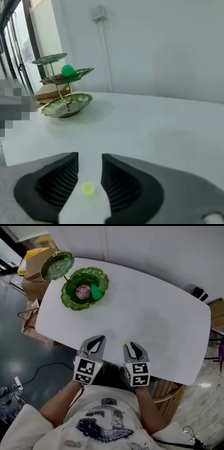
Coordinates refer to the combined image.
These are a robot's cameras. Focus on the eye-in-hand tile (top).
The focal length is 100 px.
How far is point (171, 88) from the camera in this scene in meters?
0.562

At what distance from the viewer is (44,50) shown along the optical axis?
118.6 cm

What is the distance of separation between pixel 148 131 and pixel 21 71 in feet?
8.332

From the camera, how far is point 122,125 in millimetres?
348

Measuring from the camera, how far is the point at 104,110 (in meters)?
0.443

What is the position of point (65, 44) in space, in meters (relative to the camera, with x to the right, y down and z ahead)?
(-0.329, -0.513, 0.641)

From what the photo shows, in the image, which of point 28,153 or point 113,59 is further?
point 113,59

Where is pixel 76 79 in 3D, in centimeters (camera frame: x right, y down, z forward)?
(-10.8, -10.2, 29.8)

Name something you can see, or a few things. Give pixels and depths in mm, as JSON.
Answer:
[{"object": "tiny yellow-green bead", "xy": [87, 188], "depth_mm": 161}]

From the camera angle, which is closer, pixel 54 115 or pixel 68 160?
pixel 68 160

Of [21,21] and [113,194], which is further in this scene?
[21,21]

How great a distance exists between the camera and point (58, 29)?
58.7cm

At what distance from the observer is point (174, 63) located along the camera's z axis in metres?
0.490

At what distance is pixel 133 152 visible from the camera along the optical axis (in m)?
0.251

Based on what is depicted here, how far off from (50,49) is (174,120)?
1590 mm

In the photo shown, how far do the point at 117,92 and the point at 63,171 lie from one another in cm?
67.3

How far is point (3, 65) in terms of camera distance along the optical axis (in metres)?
2.110

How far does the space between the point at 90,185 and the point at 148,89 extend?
1.908 feet
